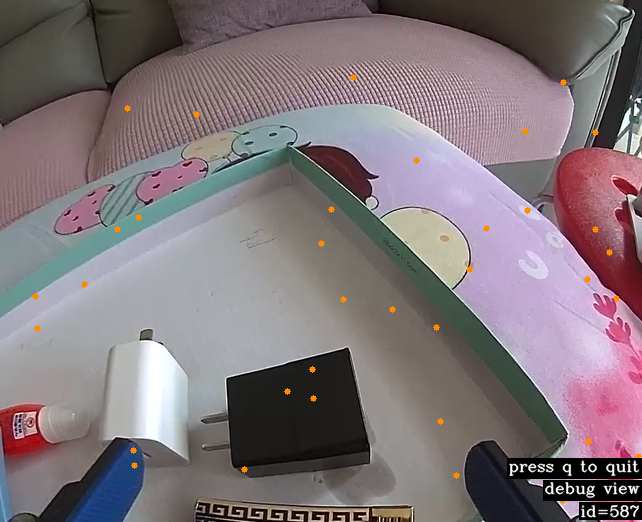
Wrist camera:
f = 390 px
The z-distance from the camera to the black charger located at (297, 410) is 13.1 centimetres.
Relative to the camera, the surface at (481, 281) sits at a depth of 19.7 centimetres.
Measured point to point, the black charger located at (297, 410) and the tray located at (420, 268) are 8.7 centimetres apart.
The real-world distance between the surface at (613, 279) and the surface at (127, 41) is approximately 94.4 centimetres.
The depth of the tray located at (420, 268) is 17.7 centimetres.
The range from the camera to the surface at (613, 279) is 20.6 centimetres.
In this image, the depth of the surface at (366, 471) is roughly 13.9 centimetres.
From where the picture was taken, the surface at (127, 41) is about 69.9 centimetres away.
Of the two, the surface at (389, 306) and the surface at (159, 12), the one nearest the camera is the surface at (389, 306).
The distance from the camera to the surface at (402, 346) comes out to 17.6 centimetres.
